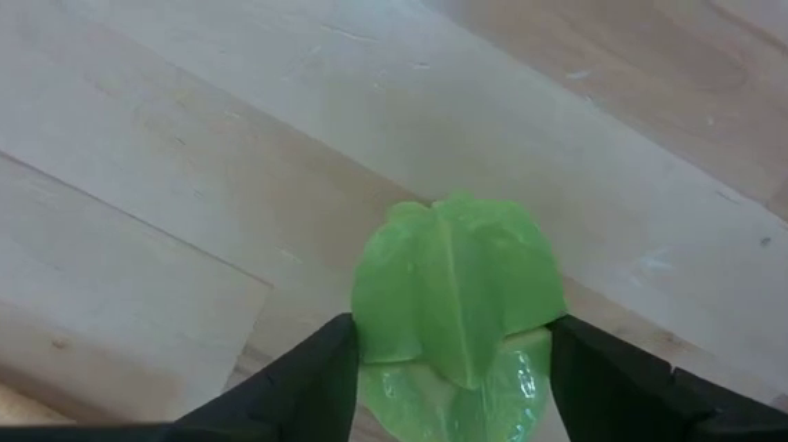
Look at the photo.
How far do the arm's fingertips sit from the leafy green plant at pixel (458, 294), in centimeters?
1.0cm
